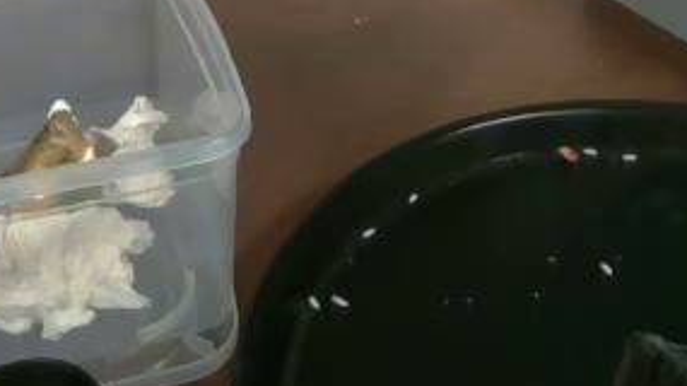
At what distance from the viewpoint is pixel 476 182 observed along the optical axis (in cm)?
39.1

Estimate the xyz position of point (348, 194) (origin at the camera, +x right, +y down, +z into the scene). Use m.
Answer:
(0.001, 0.000, 0.358)

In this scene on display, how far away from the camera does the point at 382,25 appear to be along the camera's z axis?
53.2 centimetres

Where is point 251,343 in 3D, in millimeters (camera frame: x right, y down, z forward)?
(-35, 55, 294)

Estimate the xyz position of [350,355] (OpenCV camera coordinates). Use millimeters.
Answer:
(1, 61, 309)

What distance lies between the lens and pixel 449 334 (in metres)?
0.32

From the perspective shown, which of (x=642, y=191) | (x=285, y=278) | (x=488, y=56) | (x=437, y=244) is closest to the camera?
(x=285, y=278)

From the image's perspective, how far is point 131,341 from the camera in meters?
0.29

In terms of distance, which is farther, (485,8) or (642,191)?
(485,8)

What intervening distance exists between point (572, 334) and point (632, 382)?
0.23 metres

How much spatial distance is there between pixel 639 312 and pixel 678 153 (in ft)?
0.37

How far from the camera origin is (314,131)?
0.43m

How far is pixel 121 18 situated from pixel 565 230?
0.763ft

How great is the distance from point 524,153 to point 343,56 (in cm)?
14.4

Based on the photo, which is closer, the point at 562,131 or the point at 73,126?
the point at 73,126

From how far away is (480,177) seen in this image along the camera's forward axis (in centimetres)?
39.2

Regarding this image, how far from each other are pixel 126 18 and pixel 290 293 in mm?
164

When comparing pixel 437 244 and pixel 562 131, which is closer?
pixel 437 244

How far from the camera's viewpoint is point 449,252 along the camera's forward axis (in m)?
0.35

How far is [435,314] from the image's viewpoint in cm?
32.8

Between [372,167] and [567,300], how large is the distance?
9.9cm

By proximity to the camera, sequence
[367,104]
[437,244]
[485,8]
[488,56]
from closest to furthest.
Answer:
[437,244]
[367,104]
[488,56]
[485,8]

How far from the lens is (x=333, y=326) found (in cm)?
32.0
